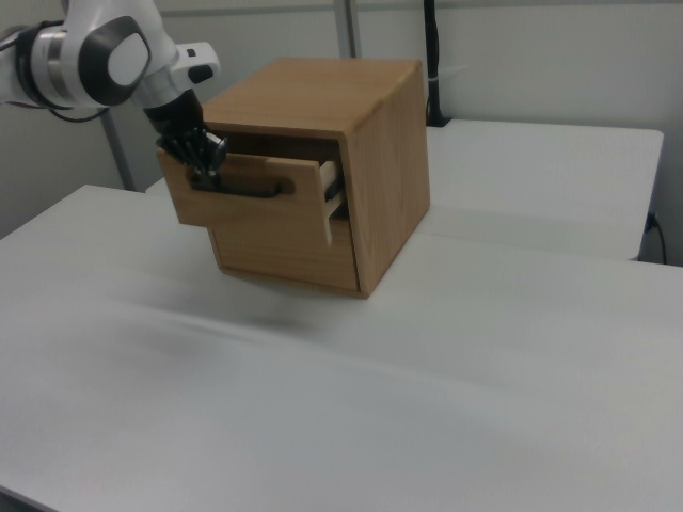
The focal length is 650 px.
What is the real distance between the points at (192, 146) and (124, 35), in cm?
22.0
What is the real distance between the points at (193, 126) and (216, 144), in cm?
4.2
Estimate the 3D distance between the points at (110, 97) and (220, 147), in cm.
20.4
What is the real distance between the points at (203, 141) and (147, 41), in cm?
17.0
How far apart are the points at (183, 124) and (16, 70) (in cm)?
21.8
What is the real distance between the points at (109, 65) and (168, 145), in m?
0.251
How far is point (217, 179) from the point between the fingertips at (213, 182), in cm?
1.7
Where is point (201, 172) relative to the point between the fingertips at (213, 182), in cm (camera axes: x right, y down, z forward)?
-1.4, -1.3, -2.9
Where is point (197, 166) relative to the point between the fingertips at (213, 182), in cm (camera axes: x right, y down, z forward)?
-1.7, -2.0, -3.7
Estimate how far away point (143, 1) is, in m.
0.792
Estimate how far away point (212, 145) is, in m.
0.946
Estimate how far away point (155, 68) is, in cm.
83.5
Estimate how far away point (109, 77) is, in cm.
74.4
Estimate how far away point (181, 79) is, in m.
0.861
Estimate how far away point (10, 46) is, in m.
0.763
